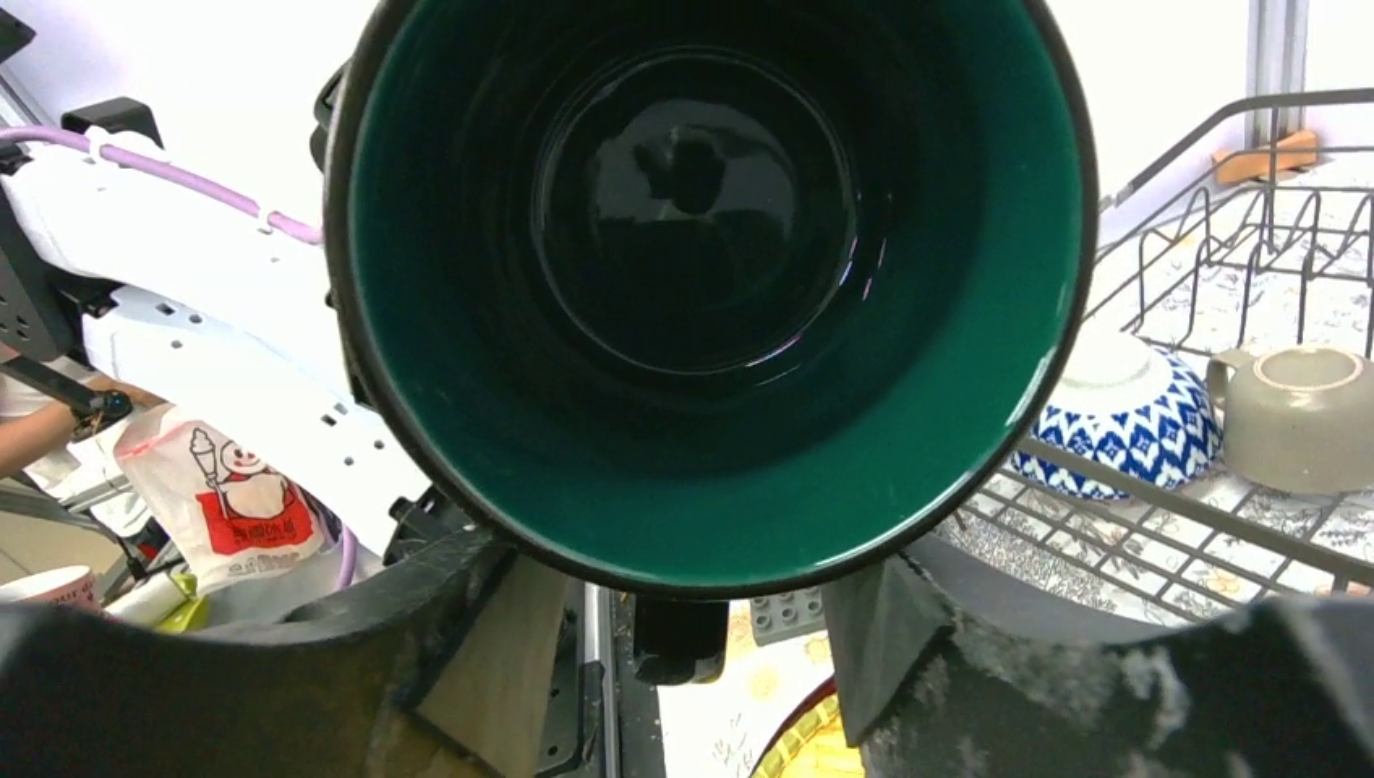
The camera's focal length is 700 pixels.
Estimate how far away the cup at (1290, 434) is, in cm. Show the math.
Real size ~ 7.3 cm
Edges: (1290, 347), (1290, 493)
Apparent size = 493 - 347 = 146 px
Depth = focal length * real size / apparent size = 700 * 7.3 / 146 = 35.0 cm
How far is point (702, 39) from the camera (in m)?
0.124
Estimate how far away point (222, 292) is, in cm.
31.9
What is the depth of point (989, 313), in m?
0.102
